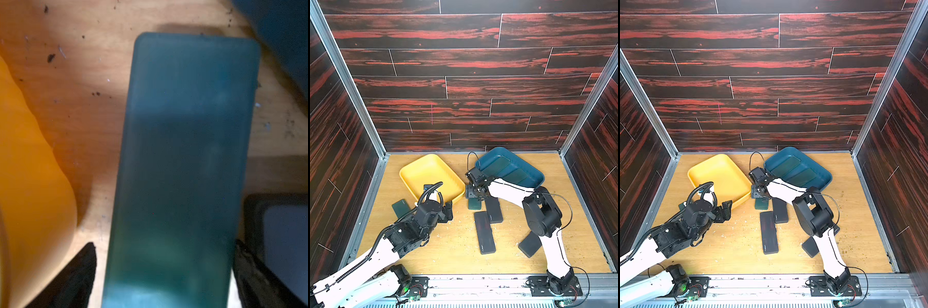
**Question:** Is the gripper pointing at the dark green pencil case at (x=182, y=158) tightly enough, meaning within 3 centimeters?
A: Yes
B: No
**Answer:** B

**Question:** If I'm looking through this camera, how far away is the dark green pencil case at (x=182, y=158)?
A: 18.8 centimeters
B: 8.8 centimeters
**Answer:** B

